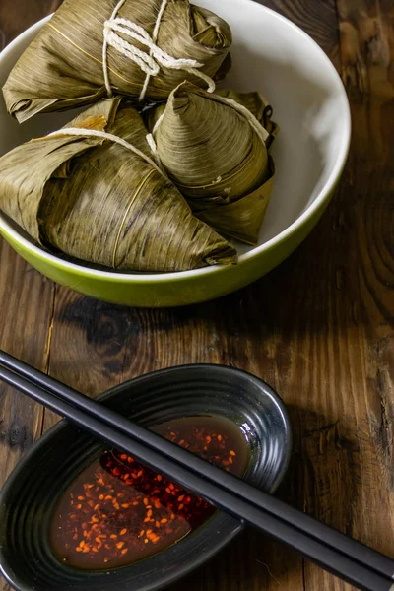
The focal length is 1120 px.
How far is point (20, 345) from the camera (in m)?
0.553
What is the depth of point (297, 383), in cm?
52.7
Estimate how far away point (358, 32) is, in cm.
66.5
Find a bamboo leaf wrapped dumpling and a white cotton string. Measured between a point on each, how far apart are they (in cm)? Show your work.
Bamboo leaf wrapped dumpling: pixel (217, 157), depth ≈ 51.2 cm
White cotton string: pixel (105, 137), depth ≈ 51.6 cm
Difference across the image ≈ 5.2 cm
Depth difference = 51.6 − 51.2 = 0.4 cm
Straight-line distance = √(difference across the image² + depth difference²) = √(5.2² + 0.4²) = 5.2 cm
